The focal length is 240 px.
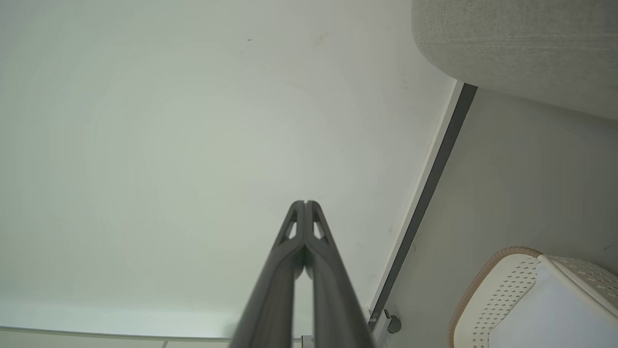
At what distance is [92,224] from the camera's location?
0.756 metres

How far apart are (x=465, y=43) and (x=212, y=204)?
0.719 m

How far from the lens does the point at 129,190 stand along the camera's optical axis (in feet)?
2.300

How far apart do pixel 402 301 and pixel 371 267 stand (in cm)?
18.1

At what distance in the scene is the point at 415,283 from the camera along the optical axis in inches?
33.43

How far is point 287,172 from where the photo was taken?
70.7 centimetres

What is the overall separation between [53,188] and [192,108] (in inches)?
20.65

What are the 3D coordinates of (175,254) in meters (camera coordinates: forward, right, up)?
(0.847, -0.477, -0.224)

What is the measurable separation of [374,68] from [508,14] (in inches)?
16.93

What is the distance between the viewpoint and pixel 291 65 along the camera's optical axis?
0.562 m

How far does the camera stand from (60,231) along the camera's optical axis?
2.502 feet

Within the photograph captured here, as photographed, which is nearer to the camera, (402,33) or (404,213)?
(402,33)

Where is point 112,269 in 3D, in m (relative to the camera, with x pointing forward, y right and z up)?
(0.866, -0.736, -0.290)

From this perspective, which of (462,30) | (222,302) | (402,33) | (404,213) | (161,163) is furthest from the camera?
(222,302)

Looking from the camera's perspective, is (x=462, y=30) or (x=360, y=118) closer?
(x=462, y=30)

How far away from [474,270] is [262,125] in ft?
2.226

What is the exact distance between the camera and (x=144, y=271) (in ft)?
2.881

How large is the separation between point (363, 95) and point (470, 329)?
58.2 cm

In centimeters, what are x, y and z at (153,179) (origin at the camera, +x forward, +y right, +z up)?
(68.9, -45.4, 3.9)

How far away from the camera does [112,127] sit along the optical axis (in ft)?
1.982

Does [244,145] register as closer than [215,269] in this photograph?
Yes

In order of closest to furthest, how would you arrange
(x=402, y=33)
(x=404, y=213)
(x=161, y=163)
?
1. (x=402, y=33)
2. (x=161, y=163)
3. (x=404, y=213)

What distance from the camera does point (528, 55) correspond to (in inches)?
7.04
